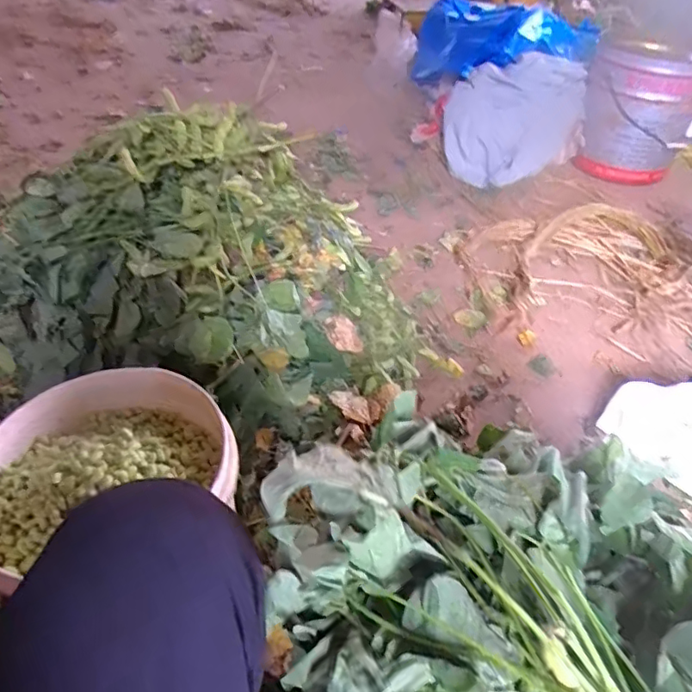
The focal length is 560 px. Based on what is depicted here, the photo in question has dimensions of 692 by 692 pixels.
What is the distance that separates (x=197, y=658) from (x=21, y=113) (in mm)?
1707

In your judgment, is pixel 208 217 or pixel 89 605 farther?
pixel 208 217

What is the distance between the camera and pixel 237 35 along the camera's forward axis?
2222 mm

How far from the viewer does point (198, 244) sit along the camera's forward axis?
0.76 meters

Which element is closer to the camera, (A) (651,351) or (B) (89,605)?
(B) (89,605)

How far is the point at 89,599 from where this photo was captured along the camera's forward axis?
0.26 m

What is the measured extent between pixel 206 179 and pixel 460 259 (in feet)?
1.91

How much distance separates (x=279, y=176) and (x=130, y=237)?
257 millimetres

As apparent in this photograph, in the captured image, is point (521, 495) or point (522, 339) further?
point (522, 339)

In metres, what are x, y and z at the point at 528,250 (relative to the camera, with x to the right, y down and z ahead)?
(0.388, -0.203, 1.195)

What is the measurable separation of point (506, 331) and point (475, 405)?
0.636 feet

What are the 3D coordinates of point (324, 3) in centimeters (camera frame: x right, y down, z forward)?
(-9.7, -151.3, 248.1)

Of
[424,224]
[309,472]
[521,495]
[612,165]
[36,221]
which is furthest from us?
[612,165]

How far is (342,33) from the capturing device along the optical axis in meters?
2.44

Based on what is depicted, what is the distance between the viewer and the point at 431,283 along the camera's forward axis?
1126 millimetres

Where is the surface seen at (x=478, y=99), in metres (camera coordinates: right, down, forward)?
(0.341, -0.632, 1.438)

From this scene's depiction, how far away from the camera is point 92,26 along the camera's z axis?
2.24 metres

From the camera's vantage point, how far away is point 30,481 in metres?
0.54

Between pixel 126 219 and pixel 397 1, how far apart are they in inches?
73.99

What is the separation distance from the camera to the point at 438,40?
62.37 inches

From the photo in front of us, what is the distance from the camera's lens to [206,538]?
28.9cm

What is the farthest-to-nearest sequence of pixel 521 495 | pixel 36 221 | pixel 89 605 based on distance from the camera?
pixel 36 221 > pixel 521 495 > pixel 89 605

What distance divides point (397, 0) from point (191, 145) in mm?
1794
